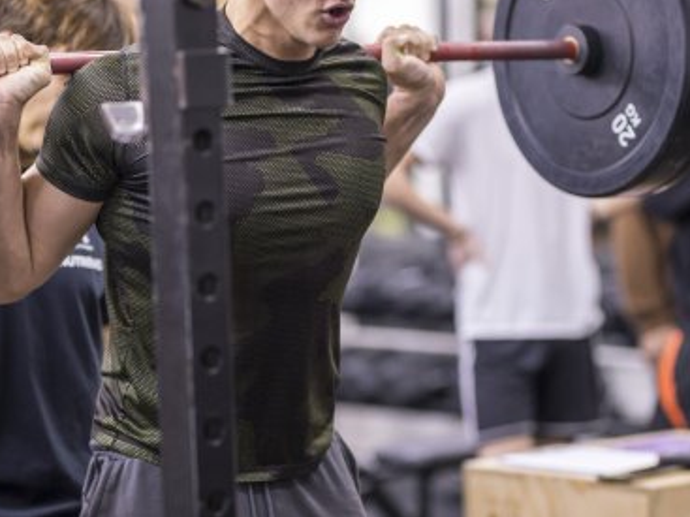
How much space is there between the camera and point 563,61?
436 centimetres

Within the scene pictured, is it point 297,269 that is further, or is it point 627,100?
point 627,100

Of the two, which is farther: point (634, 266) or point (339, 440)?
point (634, 266)

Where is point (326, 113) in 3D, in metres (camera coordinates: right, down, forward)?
(-0.02, -0.16, 3.53)

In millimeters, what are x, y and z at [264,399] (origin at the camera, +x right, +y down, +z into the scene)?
(-85, 149, 3429)

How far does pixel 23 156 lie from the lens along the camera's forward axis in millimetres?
4275

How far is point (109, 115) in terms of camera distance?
2791 millimetres

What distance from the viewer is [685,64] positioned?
4.07m

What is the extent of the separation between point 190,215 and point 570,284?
5.14 metres

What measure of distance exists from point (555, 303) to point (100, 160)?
451 centimetres

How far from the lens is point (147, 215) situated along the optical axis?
3.33m

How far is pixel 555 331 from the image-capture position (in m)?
7.80

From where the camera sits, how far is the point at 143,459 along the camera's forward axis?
3404mm

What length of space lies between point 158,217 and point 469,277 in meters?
5.08

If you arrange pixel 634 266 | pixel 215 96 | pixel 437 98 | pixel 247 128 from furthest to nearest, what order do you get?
pixel 634 266 → pixel 437 98 → pixel 247 128 → pixel 215 96

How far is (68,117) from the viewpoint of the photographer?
3.37 meters

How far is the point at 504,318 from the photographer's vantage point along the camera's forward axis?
25.5 feet

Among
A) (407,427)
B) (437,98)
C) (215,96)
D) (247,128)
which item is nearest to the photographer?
(215,96)

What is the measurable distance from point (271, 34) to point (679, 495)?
7.00 ft

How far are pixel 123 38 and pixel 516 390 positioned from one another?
363cm

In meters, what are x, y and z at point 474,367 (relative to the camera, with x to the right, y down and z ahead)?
(0.32, 0.27, 7.92)

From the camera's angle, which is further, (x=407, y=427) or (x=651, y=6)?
(x=407, y=427)

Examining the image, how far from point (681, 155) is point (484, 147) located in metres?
3.69
